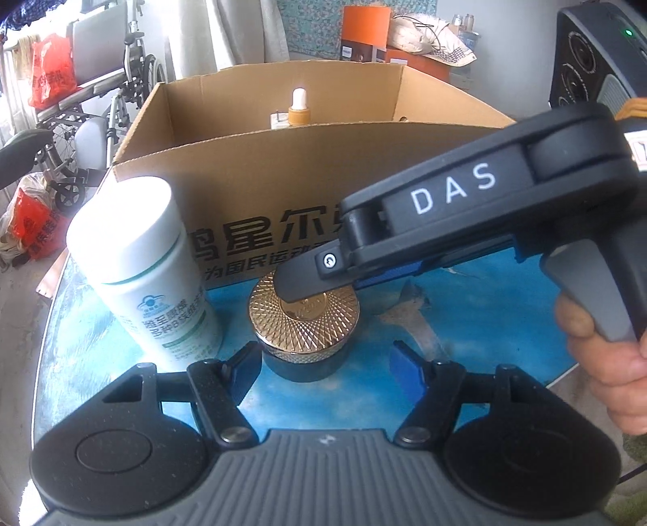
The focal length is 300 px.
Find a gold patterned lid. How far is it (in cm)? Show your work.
Pixel: (304, 331)
Opposite edges: (249, 310), (352, 330)
Span in the image = sqrt((352 - 249)^2 + (330 - 310)^2) = 105 px
Real span: about 5.2 cm
Depth = focal length * real span / span in the image = 300 * 5.2 / 105 = 14.9 cm
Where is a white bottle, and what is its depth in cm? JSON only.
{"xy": [126, 238], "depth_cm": 9.4}
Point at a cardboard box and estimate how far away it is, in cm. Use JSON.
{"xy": [257, 192], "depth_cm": 16.5}
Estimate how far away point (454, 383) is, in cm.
8.3
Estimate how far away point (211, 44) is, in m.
0.90
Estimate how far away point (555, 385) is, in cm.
15.5
